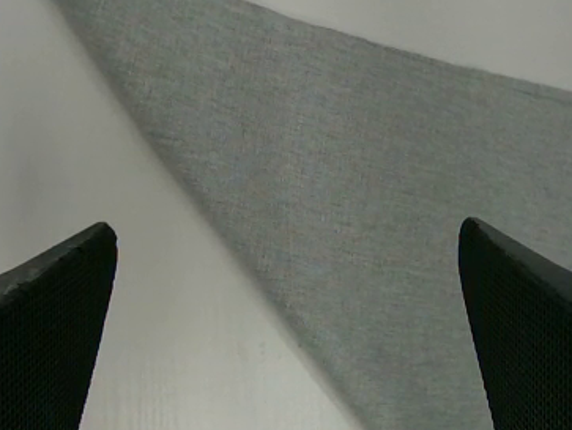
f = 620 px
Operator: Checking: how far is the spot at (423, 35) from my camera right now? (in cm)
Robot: Approx. 42.6 cm
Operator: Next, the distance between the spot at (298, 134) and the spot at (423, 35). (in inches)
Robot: Approx. 5.2 in
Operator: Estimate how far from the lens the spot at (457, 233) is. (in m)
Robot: Approx. 0.419 m
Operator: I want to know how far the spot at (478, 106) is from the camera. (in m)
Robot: Approx. 0.441 m
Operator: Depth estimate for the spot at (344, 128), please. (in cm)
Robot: Approx. 38.4 cm
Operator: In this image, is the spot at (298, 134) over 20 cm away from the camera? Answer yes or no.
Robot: Yes
